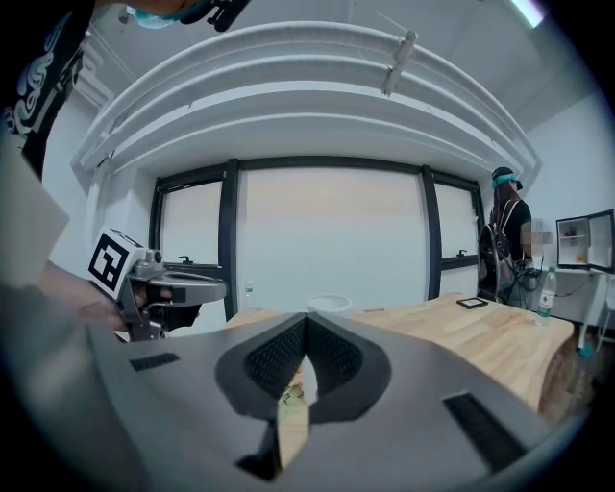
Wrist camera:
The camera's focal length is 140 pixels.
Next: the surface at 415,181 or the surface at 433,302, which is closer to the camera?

The surface at 433,302

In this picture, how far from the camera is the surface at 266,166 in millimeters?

About 1082 millimetres

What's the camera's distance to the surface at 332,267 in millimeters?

About 1087 millimetres

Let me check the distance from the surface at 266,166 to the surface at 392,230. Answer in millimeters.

About 1163 millimetres

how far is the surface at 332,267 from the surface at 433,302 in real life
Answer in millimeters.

About 724 millimetres

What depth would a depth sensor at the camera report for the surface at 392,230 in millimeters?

About 1106 millimetres

